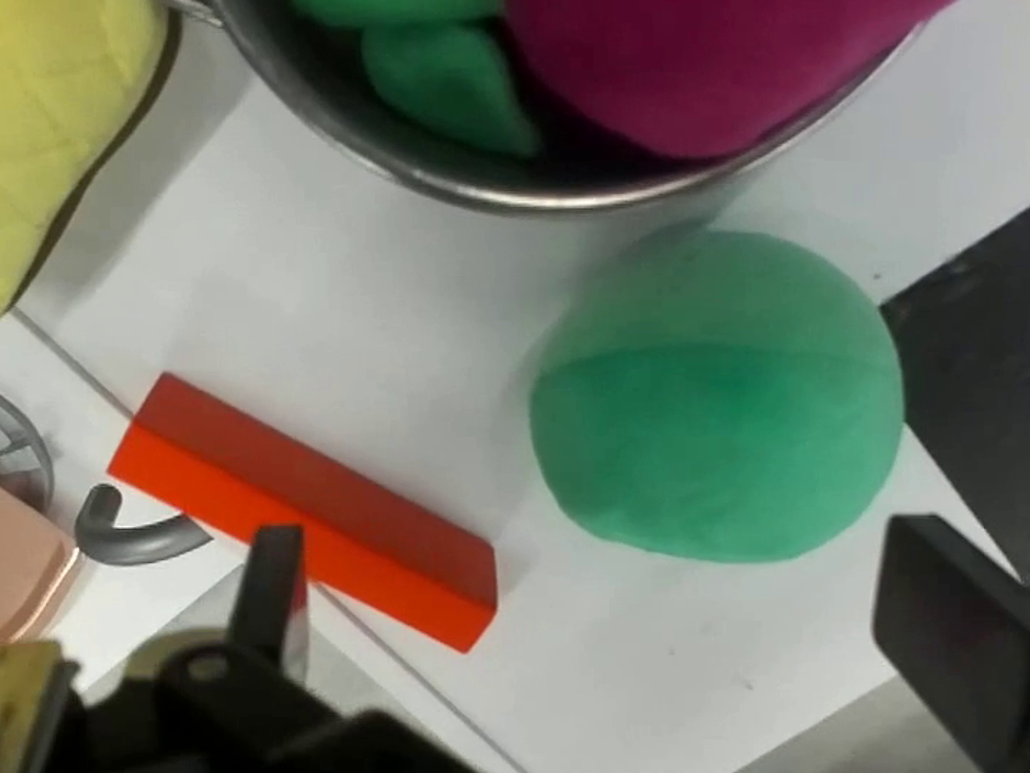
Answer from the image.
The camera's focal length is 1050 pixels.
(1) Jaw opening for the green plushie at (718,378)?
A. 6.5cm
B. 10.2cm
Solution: A
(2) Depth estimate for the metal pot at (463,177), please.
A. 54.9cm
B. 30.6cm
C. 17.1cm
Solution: C
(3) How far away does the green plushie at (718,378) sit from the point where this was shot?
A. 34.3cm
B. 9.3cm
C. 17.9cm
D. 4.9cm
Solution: C
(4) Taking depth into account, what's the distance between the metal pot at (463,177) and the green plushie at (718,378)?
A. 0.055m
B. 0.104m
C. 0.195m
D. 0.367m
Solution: A
